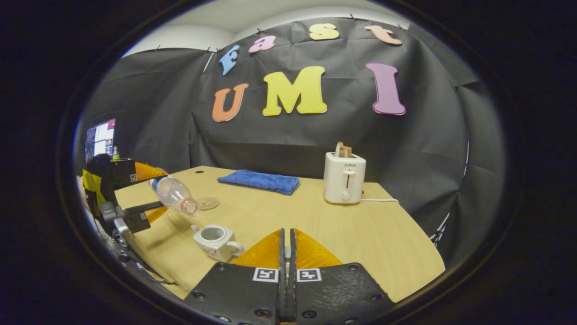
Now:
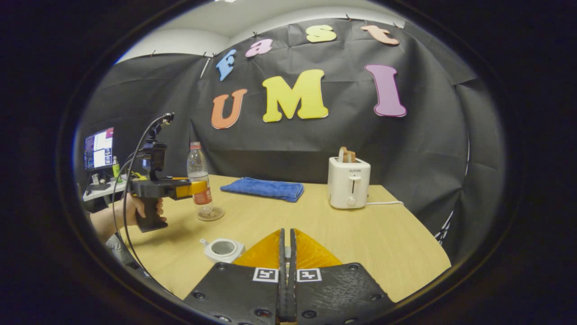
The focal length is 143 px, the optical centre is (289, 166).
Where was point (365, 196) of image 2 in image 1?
[360, 192]
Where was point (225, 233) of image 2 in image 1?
[218, 222]
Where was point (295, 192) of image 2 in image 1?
[291, 186]
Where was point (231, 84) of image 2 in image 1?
[233, 78]
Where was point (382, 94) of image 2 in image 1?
[381, 92]
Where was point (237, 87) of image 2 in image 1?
[239, 82]
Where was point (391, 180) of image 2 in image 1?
[387, 178]
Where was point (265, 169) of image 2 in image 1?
[263, 163]
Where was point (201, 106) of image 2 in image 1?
[202, 99]
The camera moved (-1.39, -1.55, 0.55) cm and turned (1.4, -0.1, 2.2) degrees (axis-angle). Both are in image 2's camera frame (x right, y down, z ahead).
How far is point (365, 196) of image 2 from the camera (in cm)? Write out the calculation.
Same point in image 1: (360, 192)
Lens distortion: too large to triangulate
Estimated depth ≈ 40.4 cm
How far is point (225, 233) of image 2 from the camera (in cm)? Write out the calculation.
Same point in image 1: (218, 222)
Lens distortion: too large to triangulate
Estimated depth ≈ 30.5 cm
